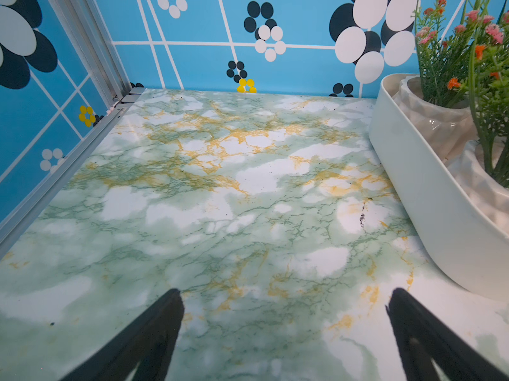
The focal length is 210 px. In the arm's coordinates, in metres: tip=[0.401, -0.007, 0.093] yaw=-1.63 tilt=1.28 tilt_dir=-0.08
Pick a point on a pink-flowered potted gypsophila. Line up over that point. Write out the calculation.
Pink-flowered potted gypsophila: pixel (434, 106)
Going straight down, the gripper lands at: (274, 343)
Error right in the image ≈ 0.158 m
Error up in the image ≈ 0.176 m
Image right, in the arm's axes = (cos(yaw), sin(yaw)) = (cos(-1.63), sin(-1.63)) = (-0.059, -0.998)
Image up, in the arm's axes = (-sin(yaw), cos(yaw)) = (0.998, -0.059)
Move = error right × image right + error up × image up = 0.158 × (-0.059, -0.998) + 0.176 × (0.998, -0.059) = (0.166, -0.168) m
Goal = tip + move = (0.401, -0.007) + (0.166, -0.168) = (0.567, -0.175) m
Distance to move = √(0.166² + (-0.168)²) = 0.236 m
Lined up already (within 0.02 m)? 0.236 ≥ 0.02, so no
